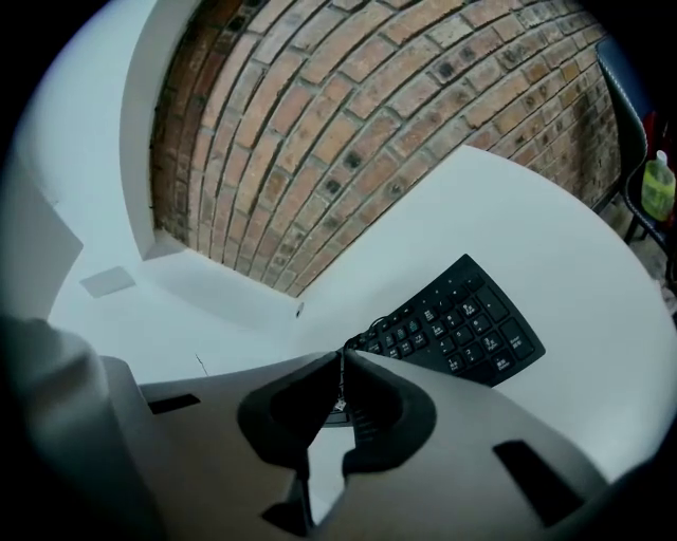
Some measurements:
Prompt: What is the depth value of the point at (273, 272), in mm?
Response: It's 538 millimeters away.

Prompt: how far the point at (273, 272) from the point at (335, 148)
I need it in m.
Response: About 0.431 meters apart.

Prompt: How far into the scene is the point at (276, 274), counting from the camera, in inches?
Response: The depth is 21.4 inches.

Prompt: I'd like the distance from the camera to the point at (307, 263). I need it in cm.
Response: That's 50.2 centimeters.

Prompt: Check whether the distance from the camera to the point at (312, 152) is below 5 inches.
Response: No

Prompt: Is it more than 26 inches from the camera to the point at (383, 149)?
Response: No

